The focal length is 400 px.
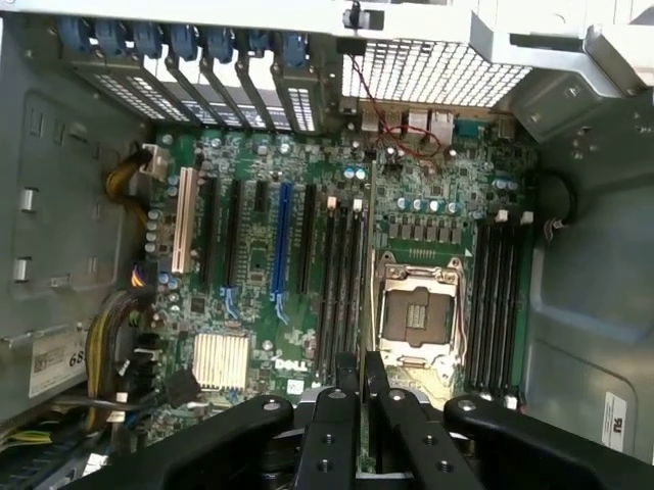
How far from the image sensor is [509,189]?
0.328m

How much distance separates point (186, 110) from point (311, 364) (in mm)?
223

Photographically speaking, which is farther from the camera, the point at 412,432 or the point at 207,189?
the point at 207,189

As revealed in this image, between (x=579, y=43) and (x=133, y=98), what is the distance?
0.900 feet

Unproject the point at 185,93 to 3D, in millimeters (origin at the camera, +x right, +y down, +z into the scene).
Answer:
(-94, -105, 267)

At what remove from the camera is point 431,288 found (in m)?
0.326

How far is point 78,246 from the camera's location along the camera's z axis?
0.859ft

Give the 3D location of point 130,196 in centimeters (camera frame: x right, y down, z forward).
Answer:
(-15.4, -4.2, 31.5)

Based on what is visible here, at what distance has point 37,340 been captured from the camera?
0.768ft

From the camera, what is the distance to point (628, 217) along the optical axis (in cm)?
22.4

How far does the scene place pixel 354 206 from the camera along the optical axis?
12.48 inches

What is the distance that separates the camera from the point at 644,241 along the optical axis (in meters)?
0.210

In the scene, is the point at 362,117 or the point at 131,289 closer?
the point at 131,289

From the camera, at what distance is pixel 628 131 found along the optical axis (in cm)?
21.7

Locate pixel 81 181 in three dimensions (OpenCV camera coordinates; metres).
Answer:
(-0.159, -0.045, 0.259)

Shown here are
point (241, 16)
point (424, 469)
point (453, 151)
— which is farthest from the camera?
point (453, 151)

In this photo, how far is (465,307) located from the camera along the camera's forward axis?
1.085 ft

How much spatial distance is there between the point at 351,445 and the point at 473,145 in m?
0.304

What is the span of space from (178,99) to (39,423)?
0.812 ft

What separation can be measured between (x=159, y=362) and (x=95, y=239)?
0.391 feet

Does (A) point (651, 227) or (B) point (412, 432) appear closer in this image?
(B) point (412, 432)

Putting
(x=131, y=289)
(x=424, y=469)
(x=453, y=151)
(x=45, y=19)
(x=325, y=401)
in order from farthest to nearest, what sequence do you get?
1. (x=453, y=151)
2. (x=131, y=289)
3. (x=45, y=19)
4. (x=325, y=401)
5. (x=424, y=469)

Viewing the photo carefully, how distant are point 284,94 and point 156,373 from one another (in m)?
0.248
